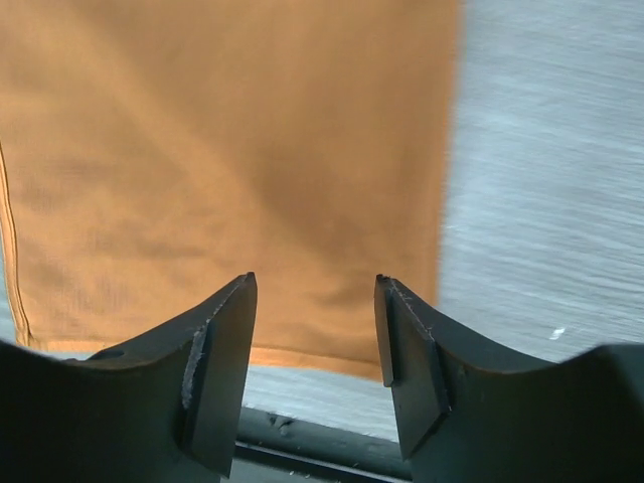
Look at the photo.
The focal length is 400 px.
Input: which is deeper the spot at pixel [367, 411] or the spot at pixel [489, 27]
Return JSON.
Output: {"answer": "spot at pixel [367, 411]"}
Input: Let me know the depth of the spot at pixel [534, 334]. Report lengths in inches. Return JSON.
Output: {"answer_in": 9}
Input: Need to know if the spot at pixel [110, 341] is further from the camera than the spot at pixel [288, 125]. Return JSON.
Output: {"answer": true}
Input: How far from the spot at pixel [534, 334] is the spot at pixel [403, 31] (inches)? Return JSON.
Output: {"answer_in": 7}
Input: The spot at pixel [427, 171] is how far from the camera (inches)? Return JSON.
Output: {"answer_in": 8}
